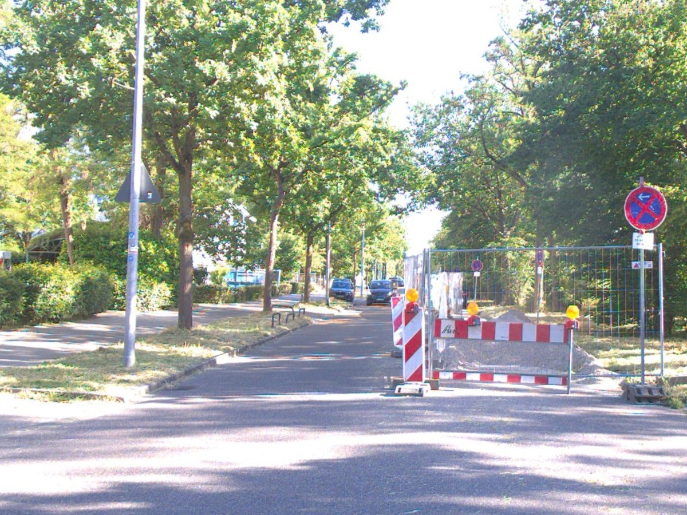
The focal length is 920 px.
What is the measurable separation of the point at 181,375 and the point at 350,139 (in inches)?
1018

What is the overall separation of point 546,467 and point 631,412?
402 cm

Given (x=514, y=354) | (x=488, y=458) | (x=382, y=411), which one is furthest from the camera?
(x=514, y=354)

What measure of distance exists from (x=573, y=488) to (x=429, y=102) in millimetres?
44806

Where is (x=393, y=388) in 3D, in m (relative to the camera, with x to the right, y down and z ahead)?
(0.73, 1.83, 13.53)

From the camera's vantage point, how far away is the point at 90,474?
307 inches

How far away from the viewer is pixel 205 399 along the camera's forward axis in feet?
42.6

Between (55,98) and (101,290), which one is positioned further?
(101,290)

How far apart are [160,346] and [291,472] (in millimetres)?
13312

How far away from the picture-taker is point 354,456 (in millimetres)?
8342

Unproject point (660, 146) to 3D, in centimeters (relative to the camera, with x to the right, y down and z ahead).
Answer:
(810, -272, 2315)

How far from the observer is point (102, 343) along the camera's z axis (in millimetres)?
21514

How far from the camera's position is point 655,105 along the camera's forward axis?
19767mm

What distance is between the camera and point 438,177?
57.3m

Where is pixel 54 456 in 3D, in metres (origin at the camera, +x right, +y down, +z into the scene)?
(-2.65, 1.74, 8.68)

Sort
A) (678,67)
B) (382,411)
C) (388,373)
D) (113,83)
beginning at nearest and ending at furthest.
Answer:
(382,411) → (388,373) → (678,67) → (113,83)

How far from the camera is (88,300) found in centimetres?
2945

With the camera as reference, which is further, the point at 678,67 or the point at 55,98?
the point at 55,98

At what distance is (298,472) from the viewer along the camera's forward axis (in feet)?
25.1

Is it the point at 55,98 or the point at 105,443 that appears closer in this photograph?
the point at 105,443

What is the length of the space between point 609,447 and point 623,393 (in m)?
4.78

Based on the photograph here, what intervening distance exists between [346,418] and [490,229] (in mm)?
49836

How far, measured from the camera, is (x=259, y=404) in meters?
12.2
